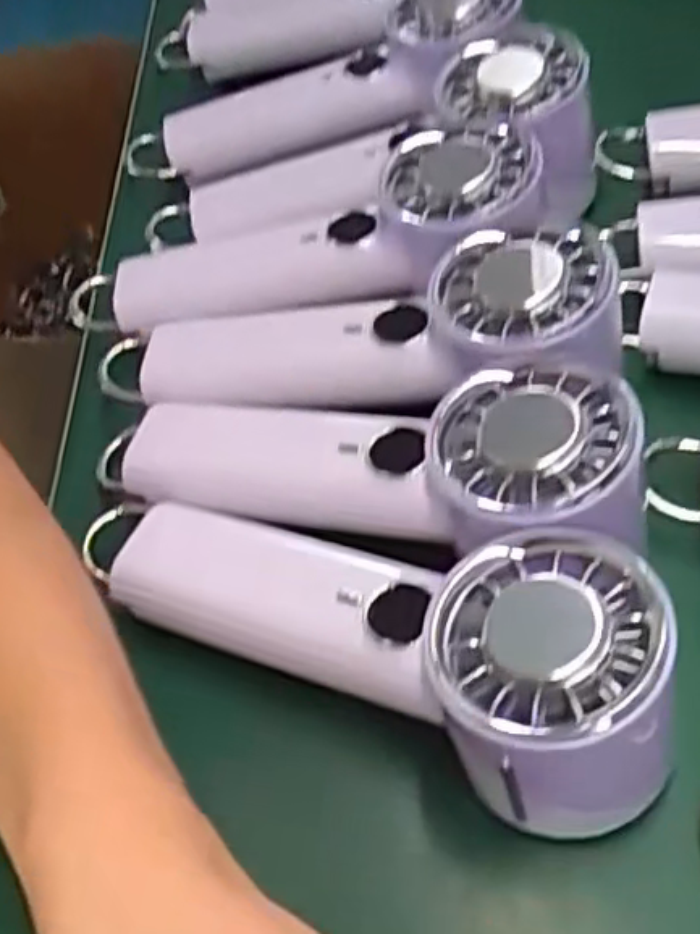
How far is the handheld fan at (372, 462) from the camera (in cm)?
32.9
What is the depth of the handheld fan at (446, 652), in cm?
27.8
